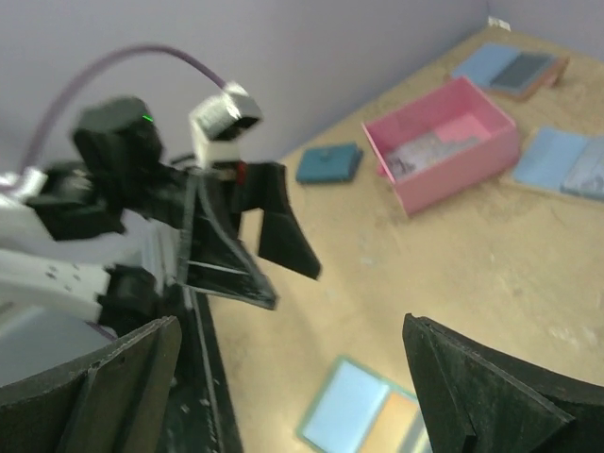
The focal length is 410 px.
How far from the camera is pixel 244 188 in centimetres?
39.0

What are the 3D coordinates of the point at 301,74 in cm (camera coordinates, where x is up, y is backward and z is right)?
(27.9, -75.3, -0.1)

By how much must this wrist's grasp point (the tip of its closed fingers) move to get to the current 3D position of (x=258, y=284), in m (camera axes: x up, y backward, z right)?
(-0.009, -0.186, -0.031)

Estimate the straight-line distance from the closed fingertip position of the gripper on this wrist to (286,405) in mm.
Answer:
399

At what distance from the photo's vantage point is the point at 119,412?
93mm

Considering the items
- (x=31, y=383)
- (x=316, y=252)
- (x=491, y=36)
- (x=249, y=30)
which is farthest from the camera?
(x=491, y=36)

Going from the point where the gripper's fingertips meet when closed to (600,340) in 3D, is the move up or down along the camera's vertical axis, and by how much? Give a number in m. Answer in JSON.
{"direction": "down", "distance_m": 0.073}

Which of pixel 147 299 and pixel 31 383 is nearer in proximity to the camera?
pixel 31 383

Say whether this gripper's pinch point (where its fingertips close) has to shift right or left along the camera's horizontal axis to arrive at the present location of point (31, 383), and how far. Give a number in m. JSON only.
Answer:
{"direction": "left", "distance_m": 0.050}

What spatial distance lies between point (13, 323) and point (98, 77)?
1.930 feet

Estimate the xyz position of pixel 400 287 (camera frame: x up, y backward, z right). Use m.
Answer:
(-0.078, -0.529, 0.127)

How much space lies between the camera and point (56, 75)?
0.627 metres

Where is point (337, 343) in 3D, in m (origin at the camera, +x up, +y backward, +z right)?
(-0.149, -0.520, 0.045)

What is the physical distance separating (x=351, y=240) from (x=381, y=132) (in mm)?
184

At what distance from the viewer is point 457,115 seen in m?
0.660

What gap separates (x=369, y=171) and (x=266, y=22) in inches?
11.88

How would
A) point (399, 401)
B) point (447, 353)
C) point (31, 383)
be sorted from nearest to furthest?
point (31, 383)
point (447, 353)
point (399, 401)

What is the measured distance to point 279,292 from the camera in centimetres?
61.2

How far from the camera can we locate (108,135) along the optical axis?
0.336m

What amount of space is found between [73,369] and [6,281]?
0.495 m

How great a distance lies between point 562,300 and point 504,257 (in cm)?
8.0

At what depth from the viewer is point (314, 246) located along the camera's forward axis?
63.7 cm

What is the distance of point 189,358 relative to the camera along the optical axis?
608mm

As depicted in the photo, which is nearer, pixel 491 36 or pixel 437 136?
pixel 437 136

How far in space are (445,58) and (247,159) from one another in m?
0.427

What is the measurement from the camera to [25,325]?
2.798 feet

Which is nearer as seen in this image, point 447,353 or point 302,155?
point 447,353
